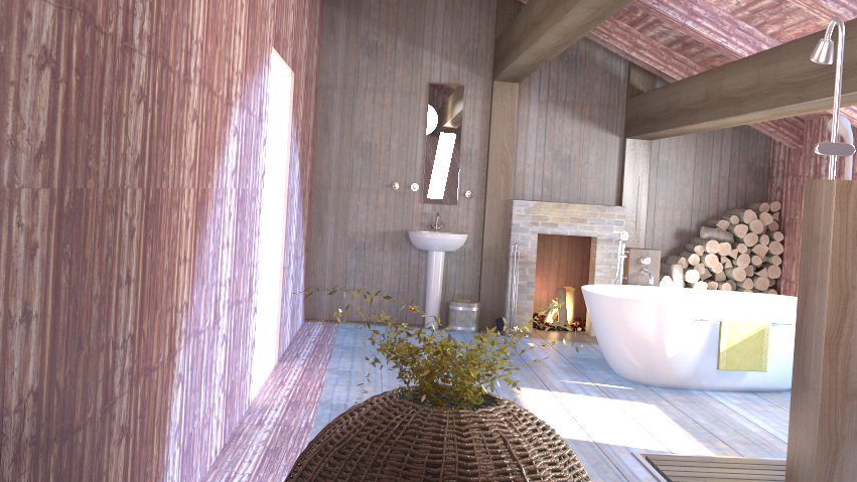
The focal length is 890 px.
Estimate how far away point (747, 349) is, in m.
6.29
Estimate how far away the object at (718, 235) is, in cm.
869.1
